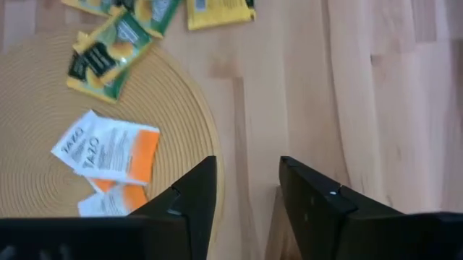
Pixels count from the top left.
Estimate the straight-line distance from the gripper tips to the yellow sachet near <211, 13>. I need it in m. 0.216 metres
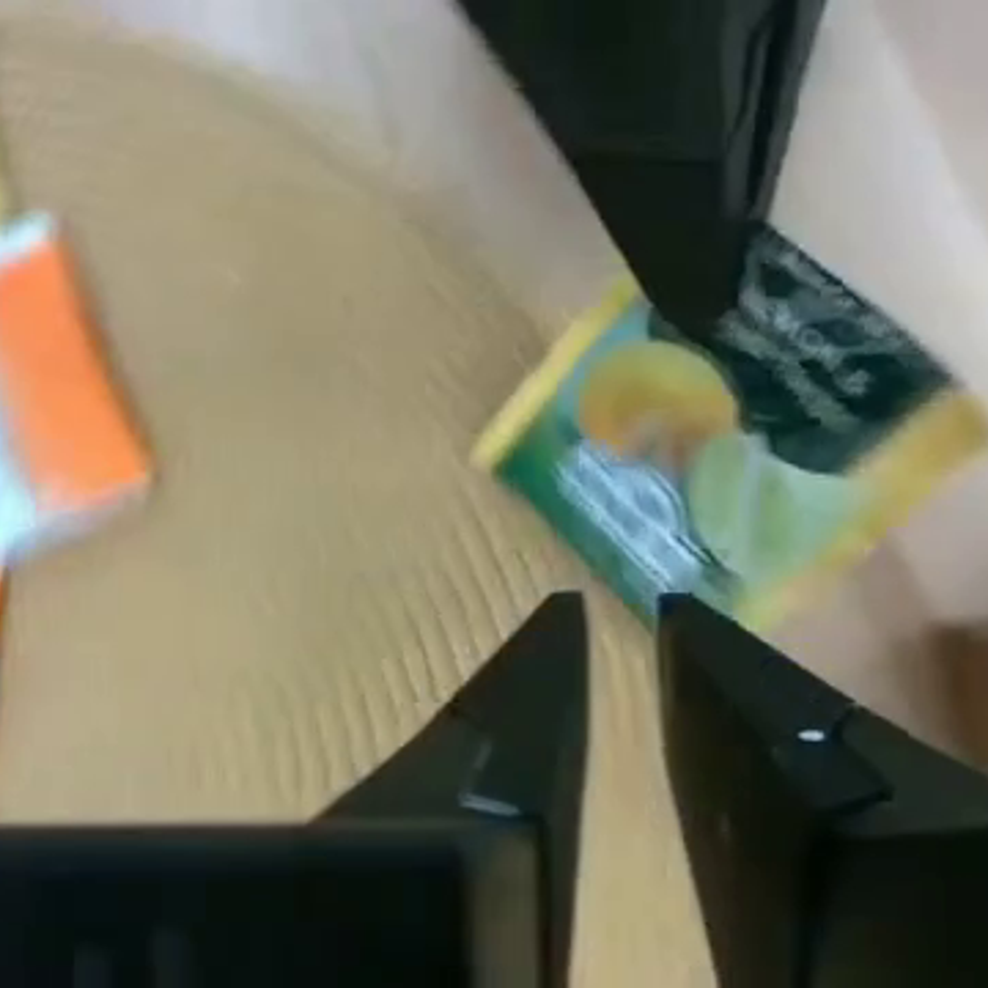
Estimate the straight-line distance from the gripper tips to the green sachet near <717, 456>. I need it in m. 0.057 metres
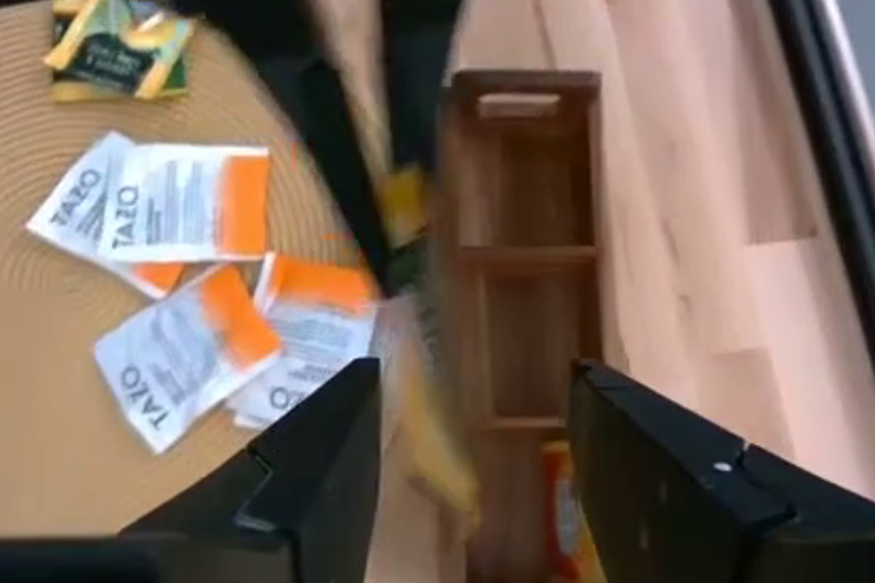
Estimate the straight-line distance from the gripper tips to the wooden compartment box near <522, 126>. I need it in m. 0.271 metres
